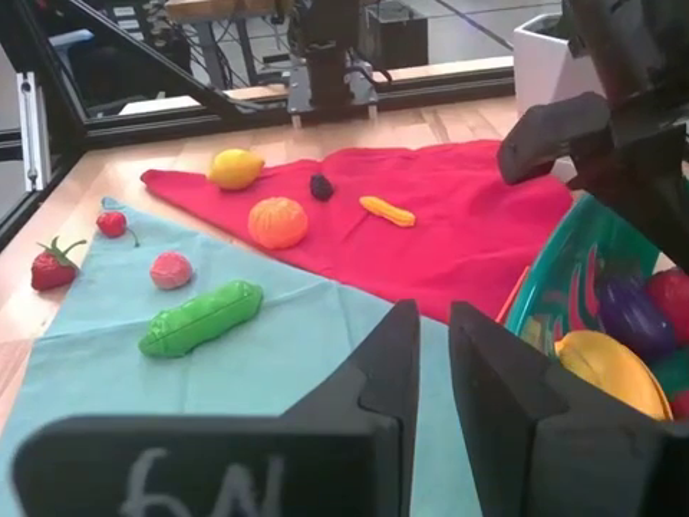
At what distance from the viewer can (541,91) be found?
41.9 centimetres

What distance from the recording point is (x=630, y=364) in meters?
0.240

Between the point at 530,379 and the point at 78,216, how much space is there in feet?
1.843

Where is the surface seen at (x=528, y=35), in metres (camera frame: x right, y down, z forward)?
(0.169, -0.204, 0.409)

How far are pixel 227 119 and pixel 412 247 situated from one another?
390 millimetres

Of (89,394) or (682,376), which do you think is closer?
(682,376)

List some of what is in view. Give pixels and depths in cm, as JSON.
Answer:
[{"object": "purple eggplant", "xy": [635, 309], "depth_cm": 27.2}]

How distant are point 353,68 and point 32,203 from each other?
1.415 ft

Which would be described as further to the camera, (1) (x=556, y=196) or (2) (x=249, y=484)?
(1) (x=556, y=196)

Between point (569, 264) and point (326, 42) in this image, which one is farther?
point (326, 42)

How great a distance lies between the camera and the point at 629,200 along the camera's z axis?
222 mm

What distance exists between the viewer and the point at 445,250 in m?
0.392

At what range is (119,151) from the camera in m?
0.660

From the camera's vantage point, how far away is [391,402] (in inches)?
2.52

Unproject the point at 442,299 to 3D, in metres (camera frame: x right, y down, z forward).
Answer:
(0.075, 0.031, 0.347)

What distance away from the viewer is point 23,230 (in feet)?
1.722

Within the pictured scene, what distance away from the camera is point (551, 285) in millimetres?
242

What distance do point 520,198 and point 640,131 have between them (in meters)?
0.234
